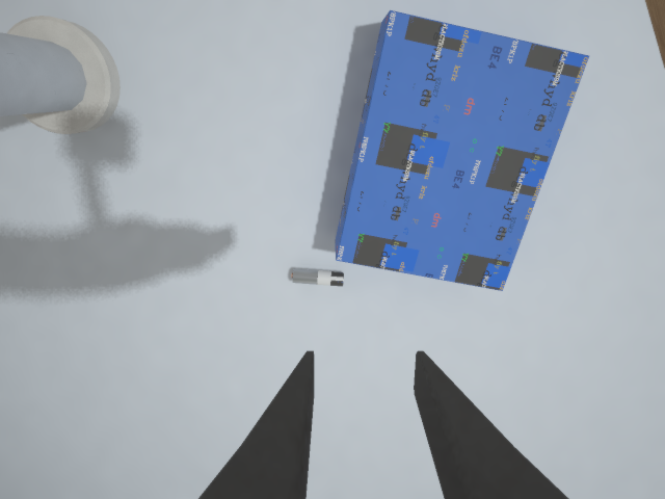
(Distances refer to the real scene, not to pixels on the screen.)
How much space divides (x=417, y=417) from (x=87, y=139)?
0.444 m

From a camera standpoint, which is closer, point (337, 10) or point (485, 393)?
point (337, 10)

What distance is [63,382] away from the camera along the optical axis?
0.472 m

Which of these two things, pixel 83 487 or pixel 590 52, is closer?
pixel 590 52

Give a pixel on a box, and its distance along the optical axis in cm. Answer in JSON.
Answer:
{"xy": [452, 150], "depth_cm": 33.5}

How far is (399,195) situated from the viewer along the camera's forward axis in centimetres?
34.7

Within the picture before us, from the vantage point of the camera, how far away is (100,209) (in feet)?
1.330

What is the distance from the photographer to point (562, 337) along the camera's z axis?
456mm

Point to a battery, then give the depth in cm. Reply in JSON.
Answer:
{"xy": [318, 277], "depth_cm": 41.6}

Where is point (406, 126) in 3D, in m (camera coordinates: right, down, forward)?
(0.057, -0.095, 0.328)

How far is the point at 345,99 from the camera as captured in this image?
0.373 m

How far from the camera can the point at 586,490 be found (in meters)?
0.531

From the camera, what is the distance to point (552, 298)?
0.440 m

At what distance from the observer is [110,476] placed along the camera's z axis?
1.705ft

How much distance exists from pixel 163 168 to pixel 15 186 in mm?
141

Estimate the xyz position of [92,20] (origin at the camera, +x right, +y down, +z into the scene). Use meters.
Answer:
(-0.197, -0.188, 0.351)

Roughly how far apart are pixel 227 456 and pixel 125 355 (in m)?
0.173

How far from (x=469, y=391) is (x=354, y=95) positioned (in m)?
0.340

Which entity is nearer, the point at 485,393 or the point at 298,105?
the point at 298,105
